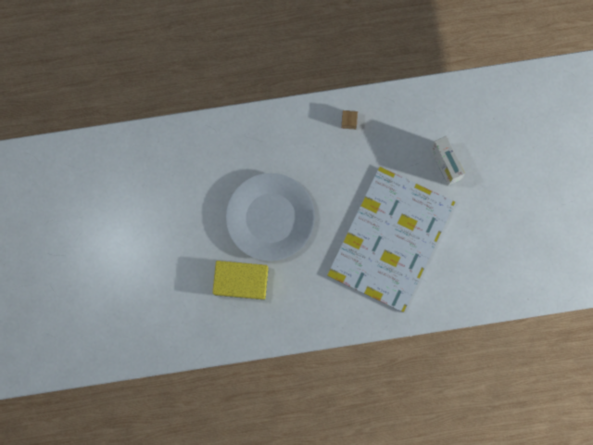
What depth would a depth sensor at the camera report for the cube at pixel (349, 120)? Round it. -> The camera is 1.9 metres from the cube at pixel (349, 120).
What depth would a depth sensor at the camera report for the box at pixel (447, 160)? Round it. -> The camera is 1.9 metres from the box at pixel (447, 160).
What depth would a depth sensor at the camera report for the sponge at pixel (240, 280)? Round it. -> The camera is 1.9 metres from the sponge at pixel (240, 280).
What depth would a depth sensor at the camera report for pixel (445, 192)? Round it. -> The camera is 1.9 metres from pixel (445, 192).
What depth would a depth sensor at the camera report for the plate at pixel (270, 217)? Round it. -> The camera is 1.9 metres from the plate at pixel (270, 217).
